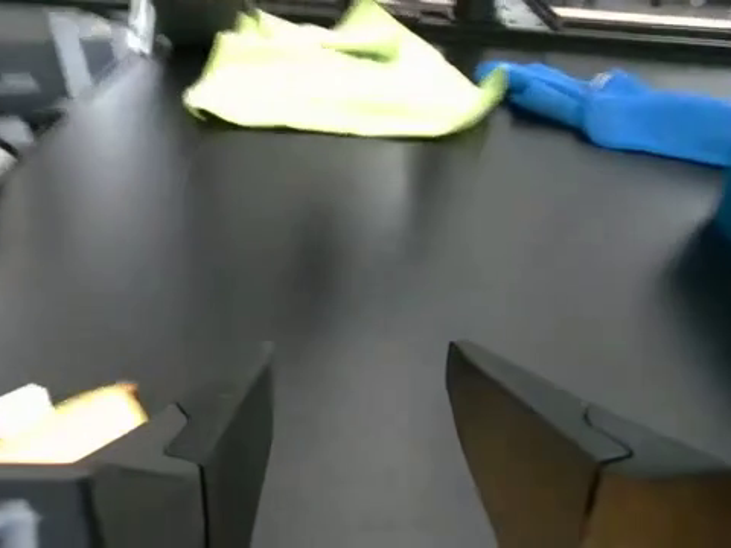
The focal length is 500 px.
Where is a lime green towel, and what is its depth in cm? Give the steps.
Pixel: (352, 78)
Edges: (211, 55), (505, 79)
Apparent span = √((505 − 211)² + (79 − 55)²) = 295 px
Physical span ≈ 26.9 cm
Distance from the camera = focal length × physical span ÷ apparent span = 500 × 26.9 ÷ 295 = 45.6 cm
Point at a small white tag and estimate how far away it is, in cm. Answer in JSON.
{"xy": [22, 408], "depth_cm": 21.0}
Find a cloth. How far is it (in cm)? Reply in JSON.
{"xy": [678, 124], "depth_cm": 39.1}
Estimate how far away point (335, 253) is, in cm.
29.8
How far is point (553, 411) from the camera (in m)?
0.07
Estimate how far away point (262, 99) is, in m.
0.42
